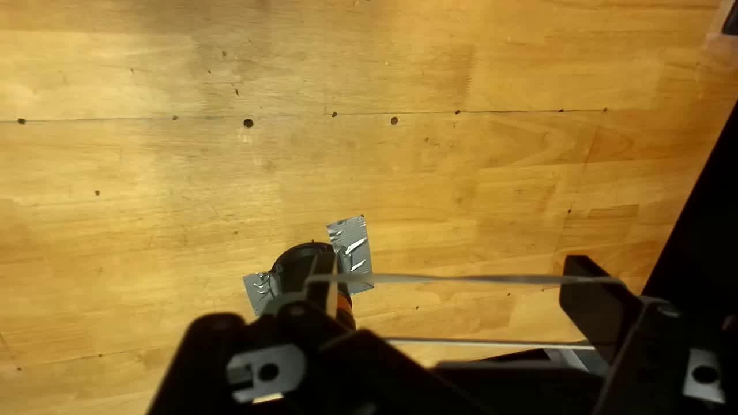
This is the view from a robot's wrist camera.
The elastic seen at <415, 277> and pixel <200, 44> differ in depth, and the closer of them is pixel <200, 44>.
